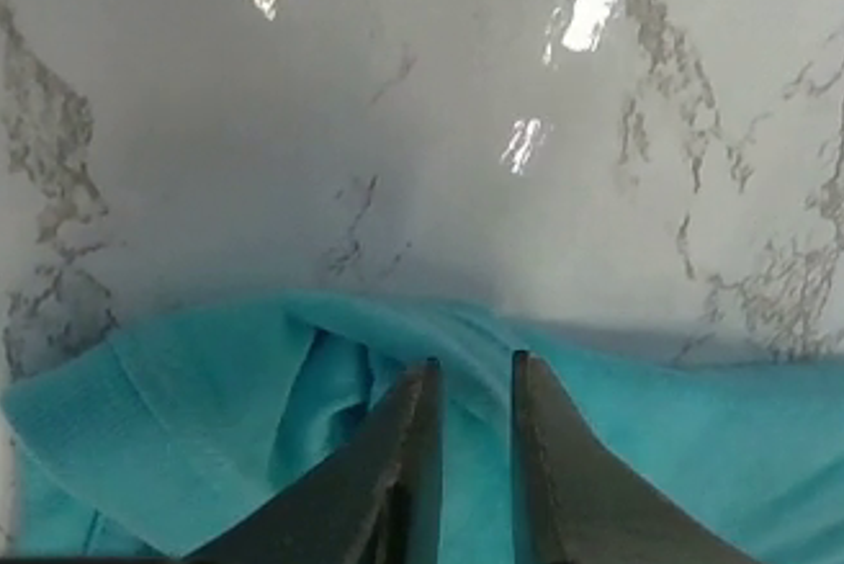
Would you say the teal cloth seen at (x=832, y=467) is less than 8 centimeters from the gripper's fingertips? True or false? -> False.
